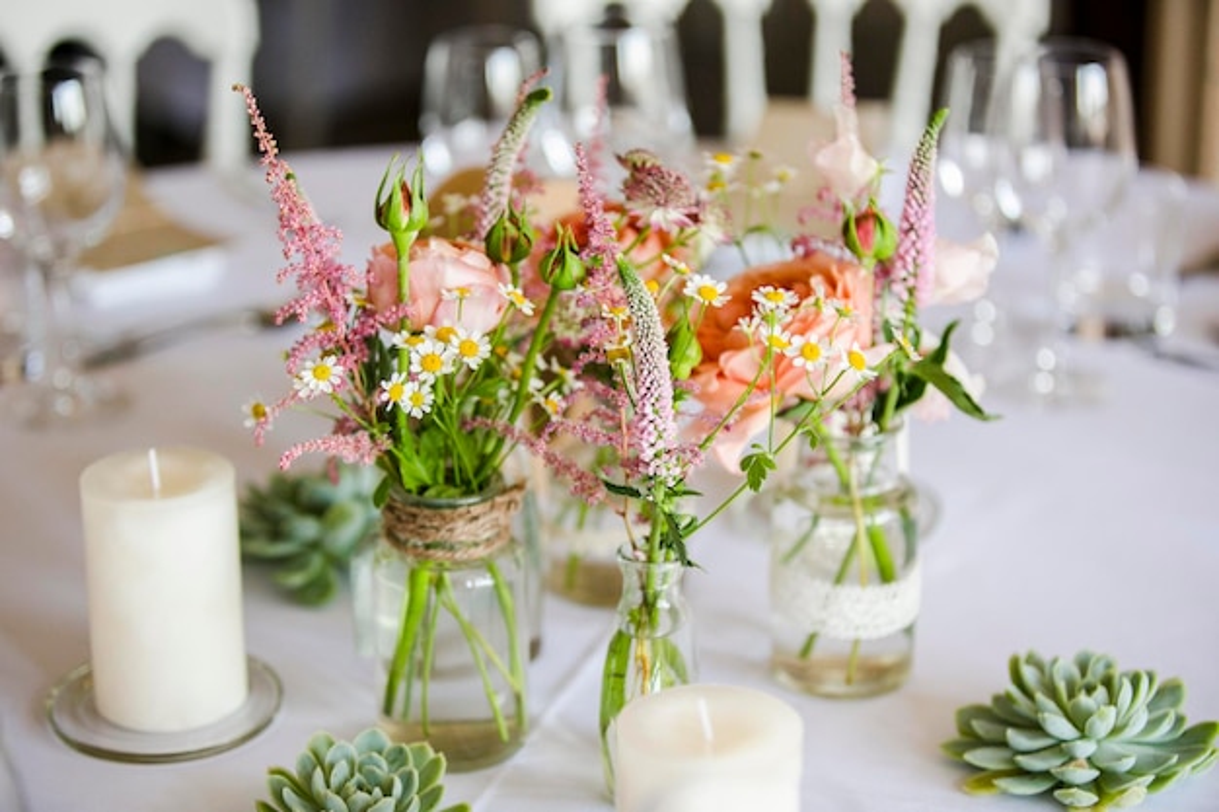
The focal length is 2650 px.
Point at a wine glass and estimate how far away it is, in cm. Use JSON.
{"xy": [1064, 174], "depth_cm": 151.8}
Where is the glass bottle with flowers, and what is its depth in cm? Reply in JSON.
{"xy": [429, 431], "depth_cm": 108.1}
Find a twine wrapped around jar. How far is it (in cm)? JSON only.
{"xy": [452, 524], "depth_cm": 108.7}
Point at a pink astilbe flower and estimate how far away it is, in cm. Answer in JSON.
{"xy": [302, 236], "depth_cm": 101.6}
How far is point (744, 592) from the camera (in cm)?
129.4
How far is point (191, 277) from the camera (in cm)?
173.0
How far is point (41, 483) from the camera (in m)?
1.422
